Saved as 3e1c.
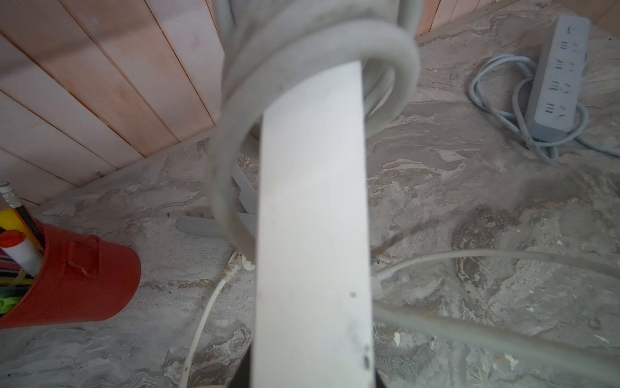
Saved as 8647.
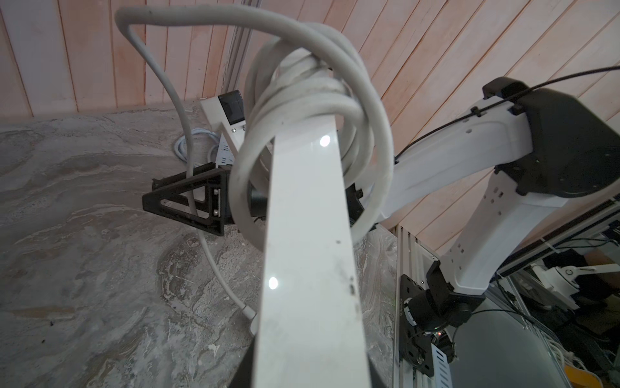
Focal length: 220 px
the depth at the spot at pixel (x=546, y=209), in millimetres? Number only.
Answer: 259
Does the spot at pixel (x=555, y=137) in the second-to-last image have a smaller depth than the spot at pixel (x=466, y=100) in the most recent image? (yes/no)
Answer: Yes
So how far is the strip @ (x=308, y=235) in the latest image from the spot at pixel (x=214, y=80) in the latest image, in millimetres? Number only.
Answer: 766
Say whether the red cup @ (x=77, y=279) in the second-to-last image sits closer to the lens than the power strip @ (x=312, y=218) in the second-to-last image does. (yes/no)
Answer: No
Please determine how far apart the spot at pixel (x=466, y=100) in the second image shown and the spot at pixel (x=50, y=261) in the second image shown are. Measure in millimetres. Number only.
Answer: 813
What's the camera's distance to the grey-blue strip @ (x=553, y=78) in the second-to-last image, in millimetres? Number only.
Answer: 313
